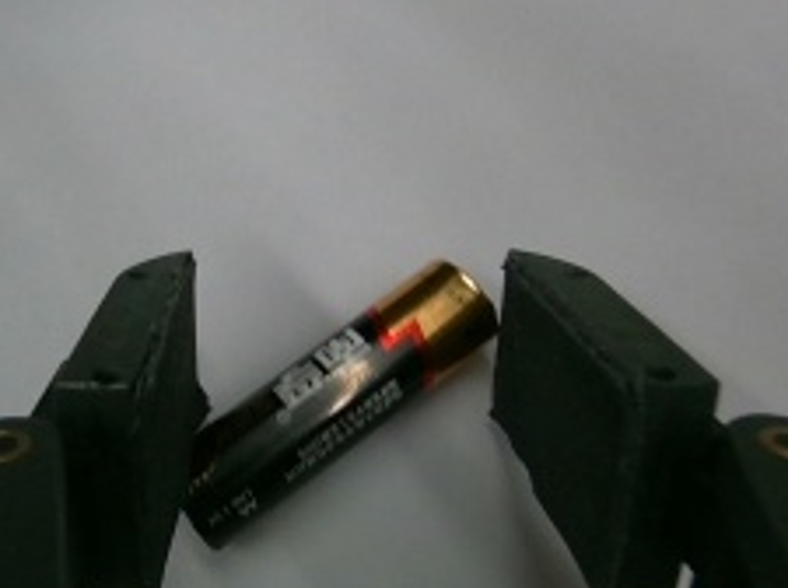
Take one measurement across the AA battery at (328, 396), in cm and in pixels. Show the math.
True size: about 1.2 cm
Endpoints: (302, 360), (358, 436)
Size in the image = sqrt((358 - 302)^2 + (436 - 360)^2) = 94 px
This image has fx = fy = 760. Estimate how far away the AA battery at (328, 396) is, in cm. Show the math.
Distance from the camera = focal length * true size / size in the image = 760 * 1.2 / 94 = 9.7 cm
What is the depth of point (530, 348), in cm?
8.5
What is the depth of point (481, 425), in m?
0.108
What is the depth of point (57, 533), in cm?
5.3
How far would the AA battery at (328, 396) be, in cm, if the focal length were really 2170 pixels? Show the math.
Distance from the camera = focal length * true size / size in the image = 2170 * 1.2 / 94 = 27.7 cm
